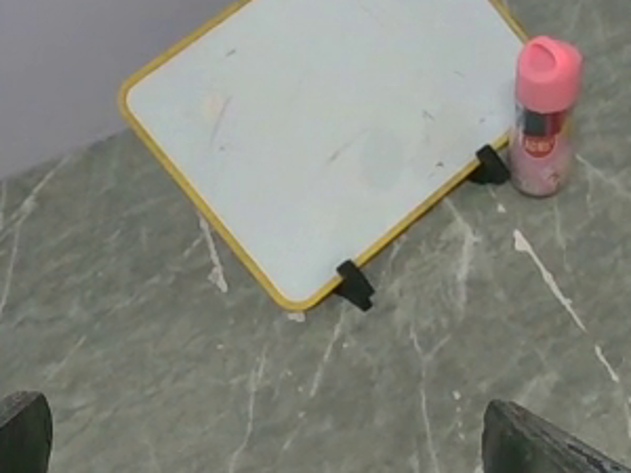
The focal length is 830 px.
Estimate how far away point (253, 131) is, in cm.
61.0
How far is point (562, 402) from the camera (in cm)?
54.9
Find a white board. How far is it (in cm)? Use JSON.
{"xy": [327, 110], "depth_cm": 62.3}
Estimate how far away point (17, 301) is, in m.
0.698
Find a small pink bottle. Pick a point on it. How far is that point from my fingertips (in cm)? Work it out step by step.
Where the fingertips would meet: pixel (278, 414), depth ≈ 14.9 cm
Small pink bottle: pixel (547, 64), depth ≈ 53.7 cm
Ahead = object depth - fingertip depth = 53.7 - 14.9 = 38.8 cm
Right of the fingertips ≈ 18.0 cm
Down from the fingertips ≈ -18.0 cm
Total distance = sqrt(ahead^2 + right^2 + down^2) = sqrt(38.8^2 + 18.0^2 + (-18.0)^2) = 46.4 cm
